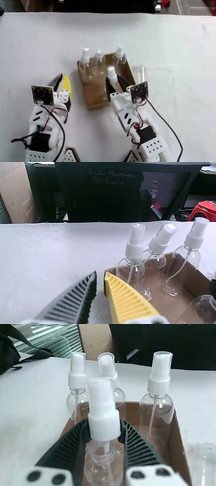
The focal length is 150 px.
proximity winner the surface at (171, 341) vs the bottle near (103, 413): The bottle near (103, 413)
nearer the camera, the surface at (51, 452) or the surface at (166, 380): The surface at (51, 452)
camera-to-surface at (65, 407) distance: 39 cm
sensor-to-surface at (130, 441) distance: 11 cm
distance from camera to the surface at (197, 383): 43 cm
